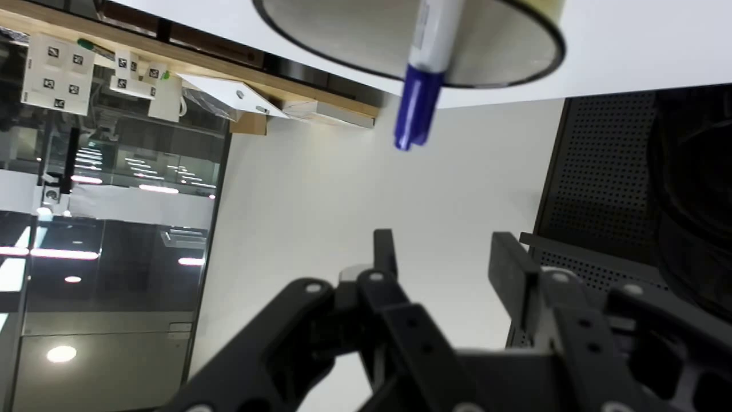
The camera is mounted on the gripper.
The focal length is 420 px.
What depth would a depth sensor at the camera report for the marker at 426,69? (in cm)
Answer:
15.3 cm.
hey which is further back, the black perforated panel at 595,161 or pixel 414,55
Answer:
The black perforated panel at 595,161.
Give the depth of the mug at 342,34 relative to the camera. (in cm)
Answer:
15.2 cm.
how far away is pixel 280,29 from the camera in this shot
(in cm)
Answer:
14.6 cm.
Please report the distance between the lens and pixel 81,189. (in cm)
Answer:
243.4 cm.
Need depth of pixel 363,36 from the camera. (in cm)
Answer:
15.3 cm.
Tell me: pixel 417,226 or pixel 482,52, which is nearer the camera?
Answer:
Pixel 482,52.
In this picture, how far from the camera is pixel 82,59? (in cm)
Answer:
103.2 cm.
